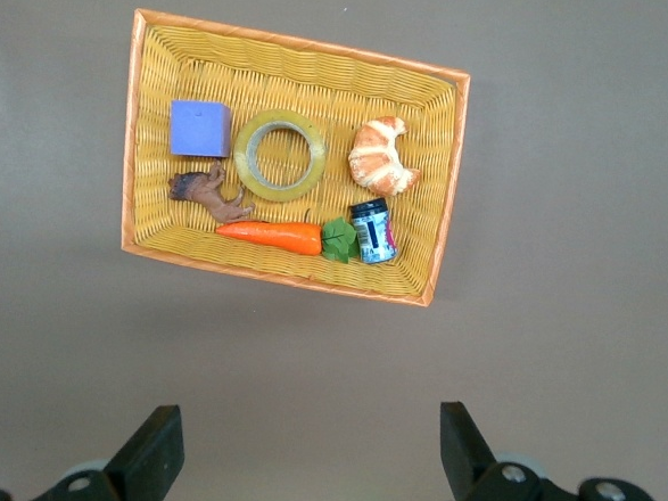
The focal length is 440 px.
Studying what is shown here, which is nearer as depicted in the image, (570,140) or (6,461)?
(570,140)

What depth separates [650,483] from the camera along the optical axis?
655mm

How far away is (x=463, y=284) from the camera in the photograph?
611 millimetres

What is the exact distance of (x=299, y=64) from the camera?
535mm

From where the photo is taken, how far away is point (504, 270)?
0.608 metres

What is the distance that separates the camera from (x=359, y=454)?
651mm

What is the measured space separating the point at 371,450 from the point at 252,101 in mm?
521

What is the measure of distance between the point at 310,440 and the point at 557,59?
62.6cm

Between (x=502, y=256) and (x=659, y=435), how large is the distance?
0.369 metres

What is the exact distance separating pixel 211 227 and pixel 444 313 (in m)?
0.344

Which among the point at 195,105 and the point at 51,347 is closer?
the point at 195,105

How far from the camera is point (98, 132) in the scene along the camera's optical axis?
0.586 m

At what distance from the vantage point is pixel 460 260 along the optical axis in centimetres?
60.6

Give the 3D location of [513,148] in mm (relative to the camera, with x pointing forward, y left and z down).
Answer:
(582, -241, -136)

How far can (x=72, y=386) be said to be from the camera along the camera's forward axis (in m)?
0.638

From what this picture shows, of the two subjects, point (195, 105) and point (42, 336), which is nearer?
point (195, 105)

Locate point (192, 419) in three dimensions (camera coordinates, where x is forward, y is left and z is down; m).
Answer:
(0.643, 0.206, 0.246)
